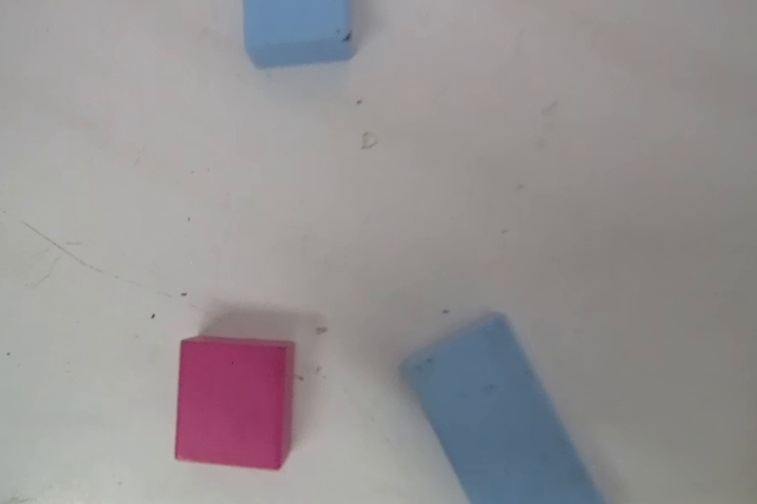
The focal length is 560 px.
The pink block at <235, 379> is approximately 1.1 inches in width.
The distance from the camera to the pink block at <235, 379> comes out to 5.6 inches.
